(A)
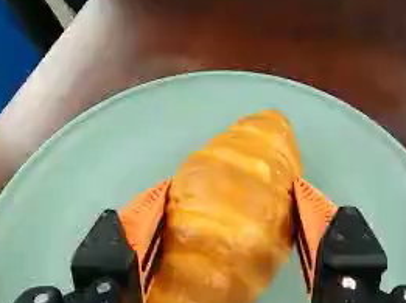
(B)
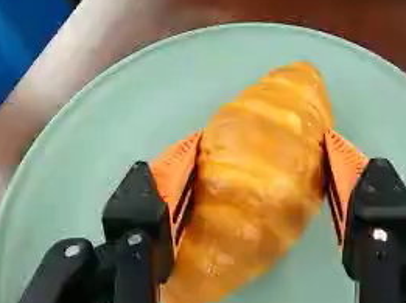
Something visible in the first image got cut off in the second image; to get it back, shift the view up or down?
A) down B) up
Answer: B) up
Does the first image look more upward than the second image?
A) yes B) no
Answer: A) yes
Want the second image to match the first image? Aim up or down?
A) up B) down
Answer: A) up
